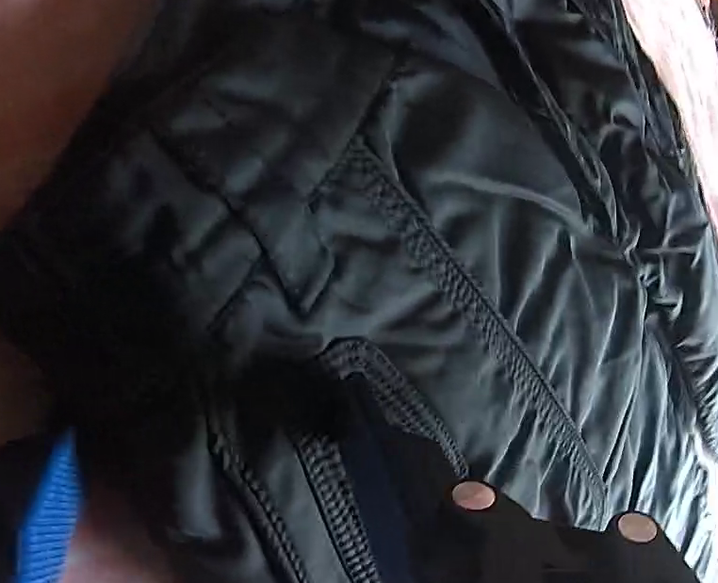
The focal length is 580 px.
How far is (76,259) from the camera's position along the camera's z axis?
87 mm

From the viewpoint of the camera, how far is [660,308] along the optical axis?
0.306 meters

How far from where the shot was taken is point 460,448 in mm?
155

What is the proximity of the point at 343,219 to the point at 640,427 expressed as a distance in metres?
0.245

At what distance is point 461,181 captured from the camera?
16.2cm

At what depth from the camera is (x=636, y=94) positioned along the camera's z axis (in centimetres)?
25.6

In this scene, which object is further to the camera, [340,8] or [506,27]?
[506,27]

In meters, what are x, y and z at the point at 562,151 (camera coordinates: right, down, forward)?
(0.084, -0.054, 0.220)

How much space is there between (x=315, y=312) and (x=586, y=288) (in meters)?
0.134

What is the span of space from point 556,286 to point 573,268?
0.054 ft

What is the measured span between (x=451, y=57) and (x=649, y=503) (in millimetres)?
292

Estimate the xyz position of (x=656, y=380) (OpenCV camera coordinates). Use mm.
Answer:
(179, 54, 308)

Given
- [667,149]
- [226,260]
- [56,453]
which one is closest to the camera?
[56,453]

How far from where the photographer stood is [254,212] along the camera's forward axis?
0.365 ft

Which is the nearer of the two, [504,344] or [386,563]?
[386,563]

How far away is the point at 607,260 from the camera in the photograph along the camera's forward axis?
0.763 ft

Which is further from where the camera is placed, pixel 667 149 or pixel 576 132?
pixel 667 149

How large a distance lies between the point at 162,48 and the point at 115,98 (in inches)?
0.57

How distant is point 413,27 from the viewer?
6.27 inches

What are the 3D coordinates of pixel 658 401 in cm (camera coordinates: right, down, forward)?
(18.3, 6.8, 31.0)

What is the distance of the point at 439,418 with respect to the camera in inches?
5.88

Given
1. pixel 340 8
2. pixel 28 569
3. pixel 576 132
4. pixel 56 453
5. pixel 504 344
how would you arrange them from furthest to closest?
pixel 576 132, pixel 504 344, pixel 340 8, pixel 56 453, pixel 28 569
